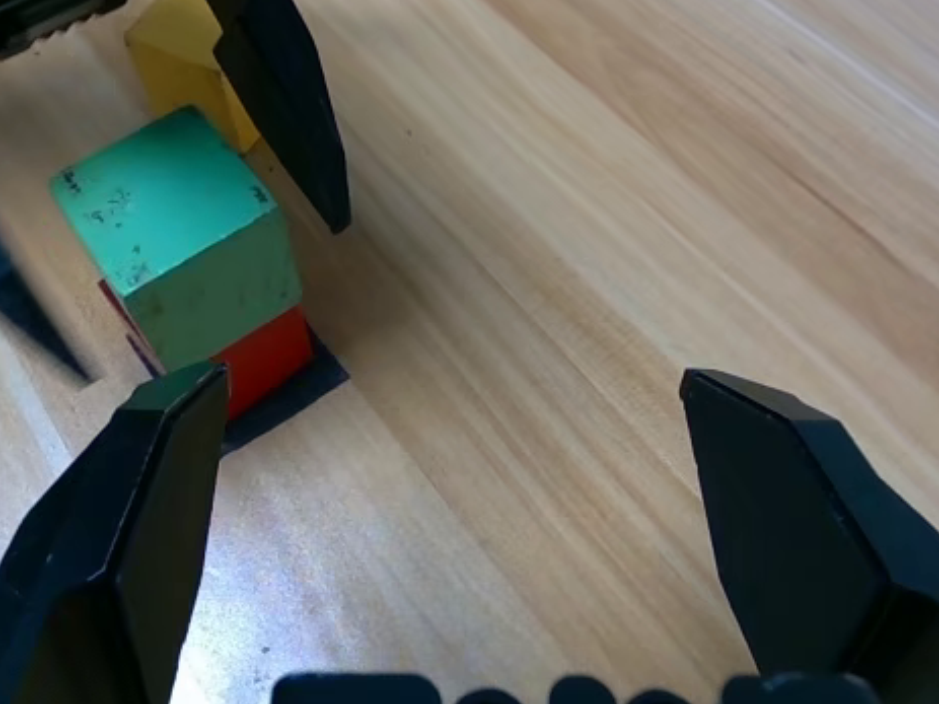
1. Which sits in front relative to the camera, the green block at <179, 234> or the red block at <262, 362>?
The green block.
